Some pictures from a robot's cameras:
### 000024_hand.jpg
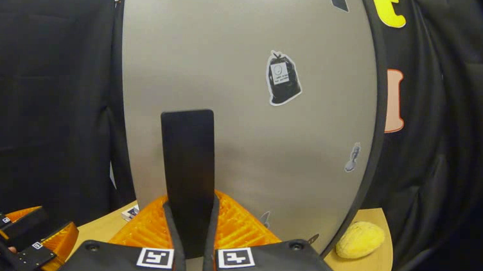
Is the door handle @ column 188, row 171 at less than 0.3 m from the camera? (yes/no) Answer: yes
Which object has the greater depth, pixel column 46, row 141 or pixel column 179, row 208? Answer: pixel column 46, row 141
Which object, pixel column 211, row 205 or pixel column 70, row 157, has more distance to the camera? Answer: pixel column 70, row 157
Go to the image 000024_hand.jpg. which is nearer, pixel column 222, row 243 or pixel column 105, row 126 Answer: pixel column 222, row 243
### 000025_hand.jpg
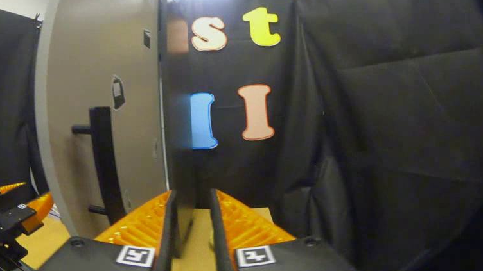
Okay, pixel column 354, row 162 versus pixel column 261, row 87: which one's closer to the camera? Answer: pixel column 354, row 162
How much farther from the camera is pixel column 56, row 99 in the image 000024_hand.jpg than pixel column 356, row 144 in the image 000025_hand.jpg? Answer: 0.121 m
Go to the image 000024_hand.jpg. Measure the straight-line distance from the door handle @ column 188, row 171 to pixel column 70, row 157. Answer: 1.227 m
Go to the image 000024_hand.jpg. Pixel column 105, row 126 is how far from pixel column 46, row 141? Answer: 0.389 m
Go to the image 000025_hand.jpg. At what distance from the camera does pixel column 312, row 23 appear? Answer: 0.794 m
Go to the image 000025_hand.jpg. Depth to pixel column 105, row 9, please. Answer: 0.157 m
